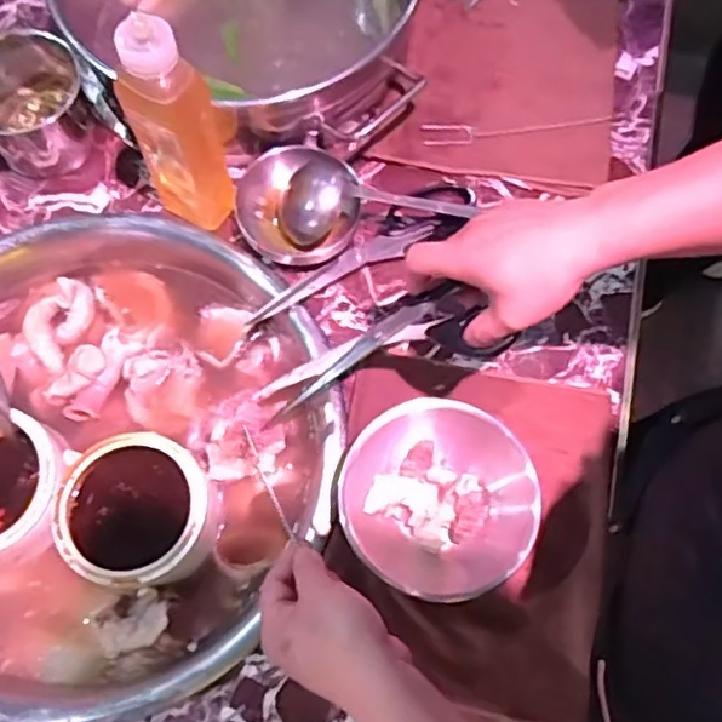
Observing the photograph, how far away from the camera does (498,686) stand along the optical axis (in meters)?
0.54

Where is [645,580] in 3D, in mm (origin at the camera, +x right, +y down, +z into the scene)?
(162, 125, 404)

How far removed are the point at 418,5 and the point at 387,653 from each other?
2.152ft

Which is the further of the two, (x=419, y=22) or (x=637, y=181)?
(x=419, y=22)

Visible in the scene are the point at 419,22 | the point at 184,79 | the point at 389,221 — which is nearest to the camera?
the point at 184,79

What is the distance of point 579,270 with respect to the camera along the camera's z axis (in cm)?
45.1

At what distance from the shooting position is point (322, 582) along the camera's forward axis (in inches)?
18.41

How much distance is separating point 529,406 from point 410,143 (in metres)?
0.29

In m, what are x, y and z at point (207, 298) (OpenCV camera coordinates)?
(-0.152, -0.062, 0.700)

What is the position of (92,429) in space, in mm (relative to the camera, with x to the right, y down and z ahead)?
(-252, 64, 662)

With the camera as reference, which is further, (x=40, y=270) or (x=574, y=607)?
(x=40, y=270)

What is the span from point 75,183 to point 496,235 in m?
0.45

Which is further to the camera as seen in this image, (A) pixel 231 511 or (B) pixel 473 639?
(A) pixel 231 511

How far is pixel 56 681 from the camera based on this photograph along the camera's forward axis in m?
0.57

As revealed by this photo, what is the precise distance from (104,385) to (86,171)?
0.22 meters

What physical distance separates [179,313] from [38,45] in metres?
0.28

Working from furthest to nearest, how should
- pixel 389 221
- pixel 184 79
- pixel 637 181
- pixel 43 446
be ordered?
pixel 389 221 → pixel 43 446 → pixel 184 79 → pixel 637 181

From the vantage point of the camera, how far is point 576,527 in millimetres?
581

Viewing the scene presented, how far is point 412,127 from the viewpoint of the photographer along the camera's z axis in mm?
716

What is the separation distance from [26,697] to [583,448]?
49.1 centimetres

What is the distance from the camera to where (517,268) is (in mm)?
456

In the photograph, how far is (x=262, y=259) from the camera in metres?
0.66

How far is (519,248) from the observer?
1.480 feet
